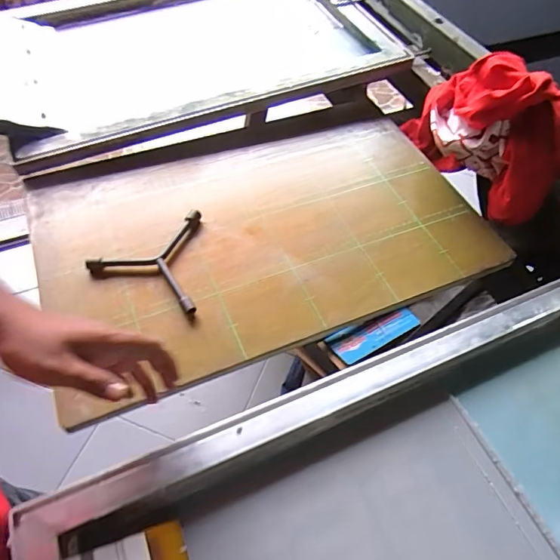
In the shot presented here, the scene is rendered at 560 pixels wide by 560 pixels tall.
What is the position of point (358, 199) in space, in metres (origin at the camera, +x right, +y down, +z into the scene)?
(0.117, -0.119, 0.658)

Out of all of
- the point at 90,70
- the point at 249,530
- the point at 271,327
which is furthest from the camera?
the point at 90,70

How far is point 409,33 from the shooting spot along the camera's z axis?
0.95 metres

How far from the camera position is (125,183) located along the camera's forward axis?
662mm

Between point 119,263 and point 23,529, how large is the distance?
0.972 feet

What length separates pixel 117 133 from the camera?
667 millimetres

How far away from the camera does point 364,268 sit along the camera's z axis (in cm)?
58.2

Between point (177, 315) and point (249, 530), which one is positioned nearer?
point (249, 530)

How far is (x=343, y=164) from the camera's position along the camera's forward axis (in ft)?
2.27

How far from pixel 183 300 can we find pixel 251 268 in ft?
0.34

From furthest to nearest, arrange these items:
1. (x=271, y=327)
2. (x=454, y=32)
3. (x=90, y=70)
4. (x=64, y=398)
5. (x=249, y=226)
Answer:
(x=90, y=70)
(x=454, y=32)
(x=249, y=226)
(x=271, y=327)
(x=64, y=398)

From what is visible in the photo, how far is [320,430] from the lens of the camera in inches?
17.92

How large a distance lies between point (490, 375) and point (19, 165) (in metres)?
0.67

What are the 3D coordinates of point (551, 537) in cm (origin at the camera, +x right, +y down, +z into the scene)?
(24.8, 23.5, 40.6)

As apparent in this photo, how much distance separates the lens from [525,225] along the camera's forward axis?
2.085 ft

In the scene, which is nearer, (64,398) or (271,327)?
(64,398)

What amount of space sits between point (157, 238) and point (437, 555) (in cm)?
47.3

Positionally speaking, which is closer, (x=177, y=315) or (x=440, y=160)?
(x=177, y=315)

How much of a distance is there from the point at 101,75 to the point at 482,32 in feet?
3.11

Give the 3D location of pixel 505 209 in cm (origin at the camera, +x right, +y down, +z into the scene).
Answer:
(30.4, -9.5, 60.0)

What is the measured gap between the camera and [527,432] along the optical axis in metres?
0.47

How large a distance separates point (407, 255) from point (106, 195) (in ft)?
1.42

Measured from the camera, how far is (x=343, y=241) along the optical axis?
60.6 centimetres
